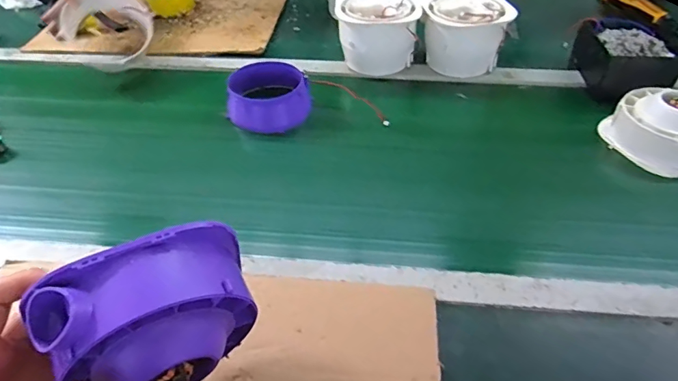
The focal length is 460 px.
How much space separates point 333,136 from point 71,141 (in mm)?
385

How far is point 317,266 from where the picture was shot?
496 millimetres

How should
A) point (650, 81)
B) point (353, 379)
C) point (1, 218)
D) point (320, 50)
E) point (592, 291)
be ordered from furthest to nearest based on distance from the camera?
point (320, 50)
point (650, 81)
point (1, 218)
point (592, 291)
point (353, 379)

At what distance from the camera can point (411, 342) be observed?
42.1 centimetres

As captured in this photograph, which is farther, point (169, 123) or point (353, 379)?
point (169, 123)

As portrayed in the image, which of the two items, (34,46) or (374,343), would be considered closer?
(374,343)

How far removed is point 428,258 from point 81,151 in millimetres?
511

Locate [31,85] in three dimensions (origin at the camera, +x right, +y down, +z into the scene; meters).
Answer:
(-0.526, -0.179, 0.802)

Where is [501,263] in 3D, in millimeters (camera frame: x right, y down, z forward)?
(183, 82, 510)

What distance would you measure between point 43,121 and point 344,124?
46.2cm

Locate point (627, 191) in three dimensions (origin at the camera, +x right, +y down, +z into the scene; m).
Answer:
(0.382, 0.001, 0.594)

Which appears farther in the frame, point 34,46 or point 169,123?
point 34,46

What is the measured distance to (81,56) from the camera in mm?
856

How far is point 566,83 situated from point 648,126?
0.18 metres

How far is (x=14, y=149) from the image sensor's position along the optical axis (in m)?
0.67

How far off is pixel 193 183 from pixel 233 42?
358mm

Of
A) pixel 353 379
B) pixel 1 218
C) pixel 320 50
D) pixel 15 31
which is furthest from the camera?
pixel 15 31

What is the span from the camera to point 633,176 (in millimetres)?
610

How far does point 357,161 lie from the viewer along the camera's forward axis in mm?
667

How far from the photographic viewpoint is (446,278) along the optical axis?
1.586 feet

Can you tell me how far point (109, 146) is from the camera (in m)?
0.68

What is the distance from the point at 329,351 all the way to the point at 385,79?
508mm

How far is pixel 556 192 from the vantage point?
1.988 feet
